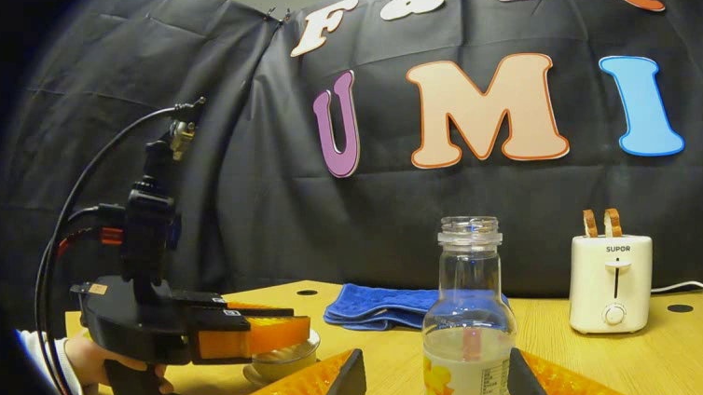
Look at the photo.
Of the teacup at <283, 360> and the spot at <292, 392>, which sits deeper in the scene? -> teacup at <283, 360>
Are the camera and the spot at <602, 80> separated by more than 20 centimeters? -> Yes
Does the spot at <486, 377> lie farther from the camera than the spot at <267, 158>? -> No
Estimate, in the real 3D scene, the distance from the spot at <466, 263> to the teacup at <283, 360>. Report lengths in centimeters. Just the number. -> 21.0
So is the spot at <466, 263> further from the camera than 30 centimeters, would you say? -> No
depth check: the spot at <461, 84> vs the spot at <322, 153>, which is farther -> spot at <322, 153>
